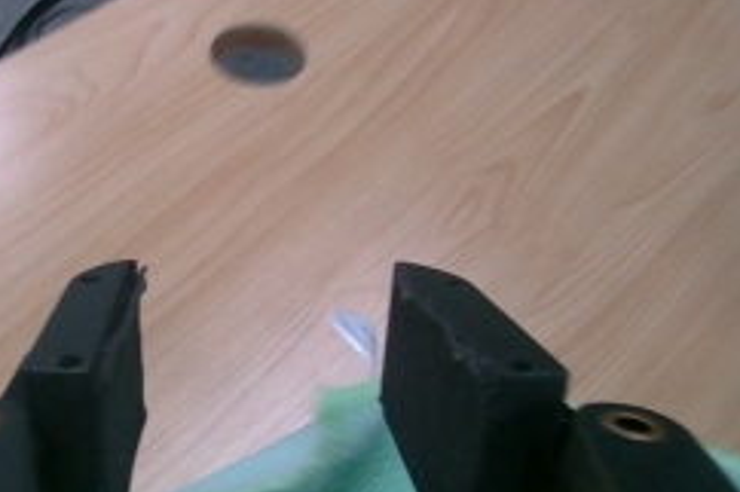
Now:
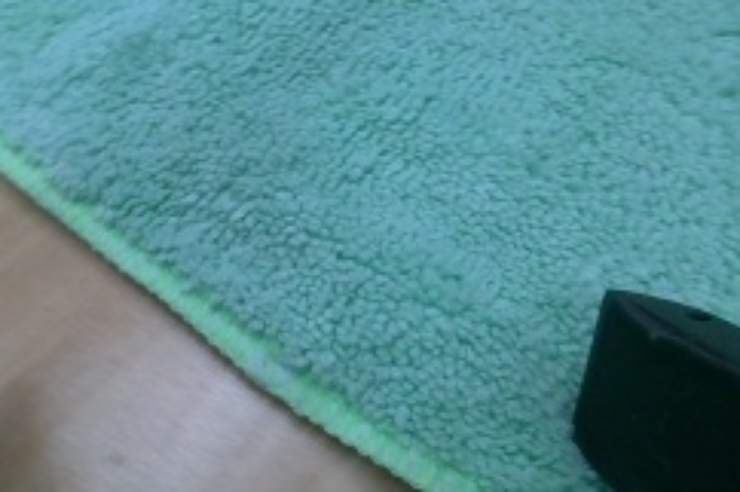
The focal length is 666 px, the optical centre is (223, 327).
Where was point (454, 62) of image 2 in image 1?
out of view
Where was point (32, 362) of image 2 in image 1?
out of view
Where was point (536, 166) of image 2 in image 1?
out of view
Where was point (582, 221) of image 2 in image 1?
out of view
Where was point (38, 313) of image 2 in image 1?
out of view
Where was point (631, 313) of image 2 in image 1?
on the gripper
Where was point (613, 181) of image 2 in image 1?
out of view
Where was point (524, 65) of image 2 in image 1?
out of view
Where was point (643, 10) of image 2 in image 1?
out of view
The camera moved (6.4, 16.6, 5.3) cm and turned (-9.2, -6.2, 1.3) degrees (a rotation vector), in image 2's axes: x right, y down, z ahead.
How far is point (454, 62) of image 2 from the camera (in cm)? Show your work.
Same point in image 1: out of view, so can't triangulate
Depth by eye ≈ 11.8 cm
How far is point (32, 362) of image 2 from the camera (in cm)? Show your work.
Same point in image 1: out of view, so can't triangulate
Depth by eye ≈ 11.1 cm
